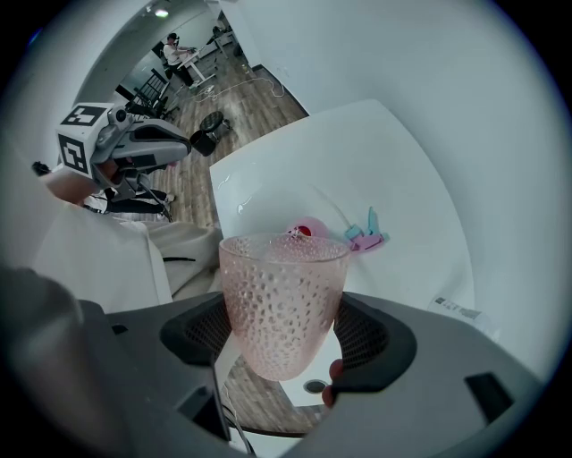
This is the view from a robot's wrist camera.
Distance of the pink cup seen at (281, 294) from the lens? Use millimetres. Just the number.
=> 52
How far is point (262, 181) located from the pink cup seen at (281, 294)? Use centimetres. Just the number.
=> 33.2
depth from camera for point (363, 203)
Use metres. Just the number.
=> 0.276
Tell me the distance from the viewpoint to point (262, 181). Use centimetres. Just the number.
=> 34.4
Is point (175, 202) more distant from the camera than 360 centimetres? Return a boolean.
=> False
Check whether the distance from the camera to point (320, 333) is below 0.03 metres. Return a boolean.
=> False
